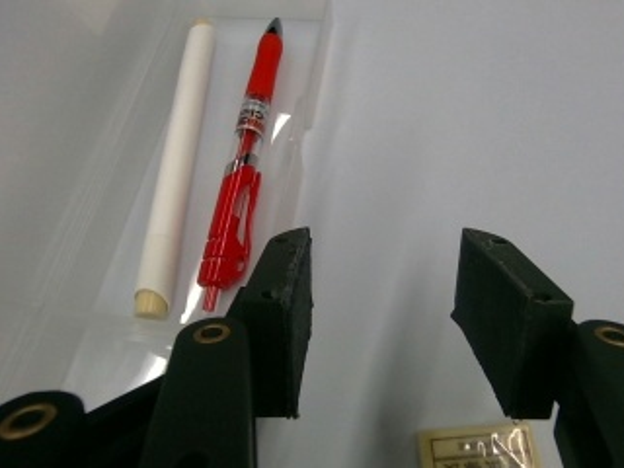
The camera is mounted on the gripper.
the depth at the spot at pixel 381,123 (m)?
Roughly 0.186 m.

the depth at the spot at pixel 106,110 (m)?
Roughly 0.210 m.

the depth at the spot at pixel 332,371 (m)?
Roughly 0.143 m.

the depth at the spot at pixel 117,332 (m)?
Roughly 0.160 m.

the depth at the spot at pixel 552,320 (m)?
Roughly 0.068 m.

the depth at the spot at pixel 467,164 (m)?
Roughly 0.172 m.

